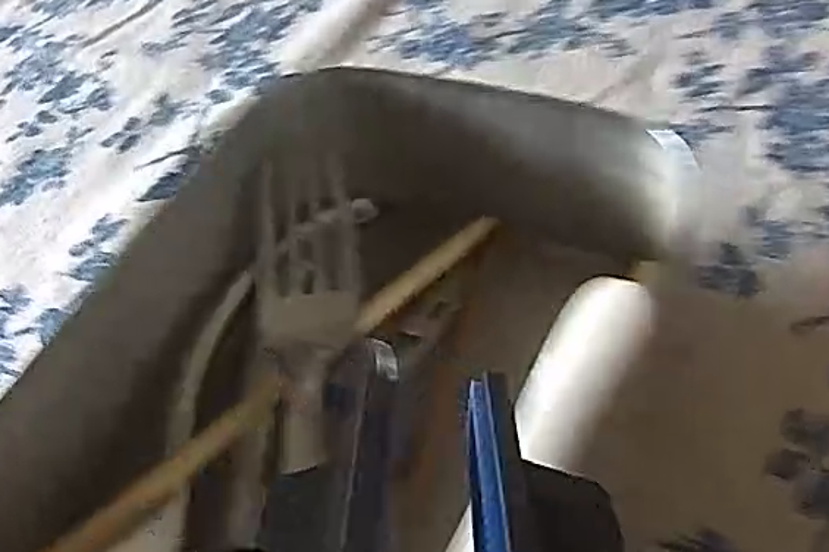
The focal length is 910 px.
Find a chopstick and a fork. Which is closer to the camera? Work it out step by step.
Chopstick: at (160, 485), depth ~ 19.2 cm
Fork: at (307, 245), depth ~ 26.2 cm
Depths: 19.2 < 26.2
Closer: chopstick
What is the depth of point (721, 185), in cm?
26.7
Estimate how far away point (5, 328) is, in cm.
27.5
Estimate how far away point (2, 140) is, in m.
0.358
